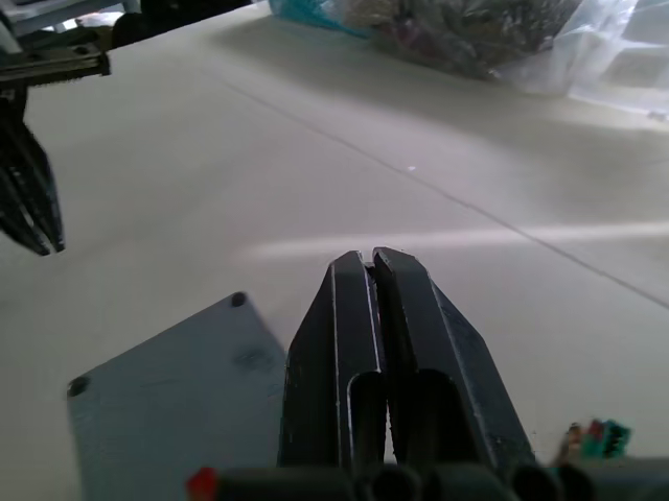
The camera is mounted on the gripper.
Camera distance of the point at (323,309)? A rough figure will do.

0.07 meters.

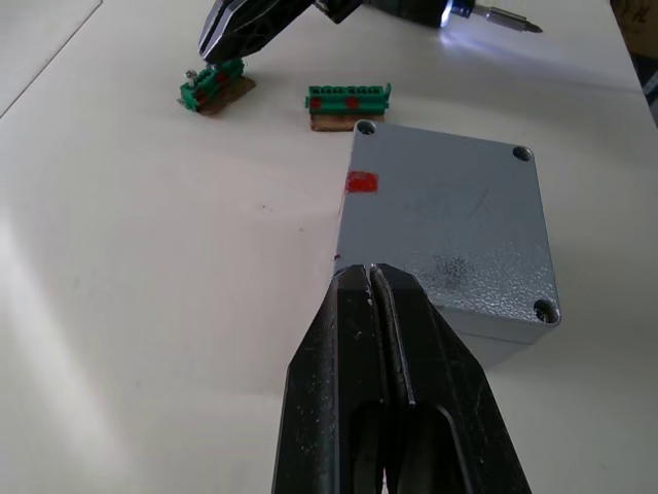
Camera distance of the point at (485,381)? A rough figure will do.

0.06 meters.

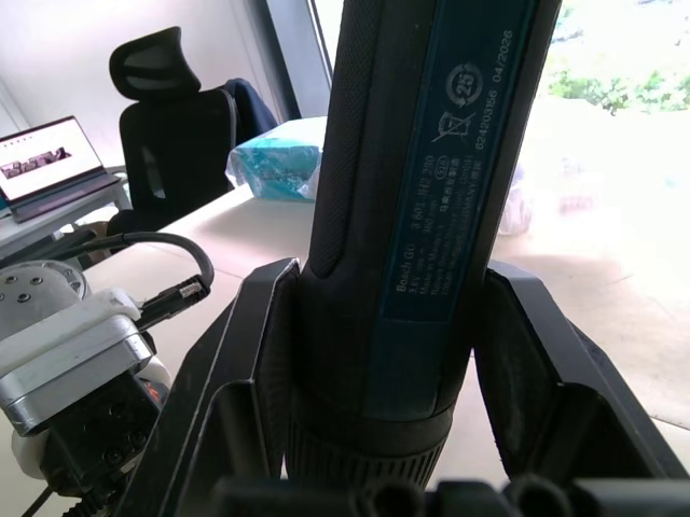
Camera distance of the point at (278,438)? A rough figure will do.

0.07 meters.

